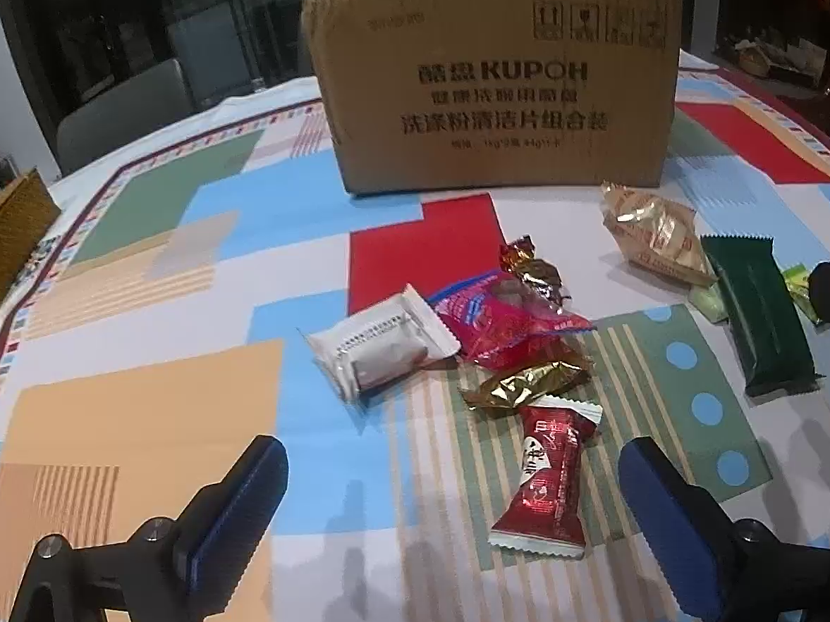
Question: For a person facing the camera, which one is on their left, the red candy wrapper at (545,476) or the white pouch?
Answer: The red candy wrapper

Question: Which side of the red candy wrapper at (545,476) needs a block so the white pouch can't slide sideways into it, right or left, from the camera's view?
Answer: Left

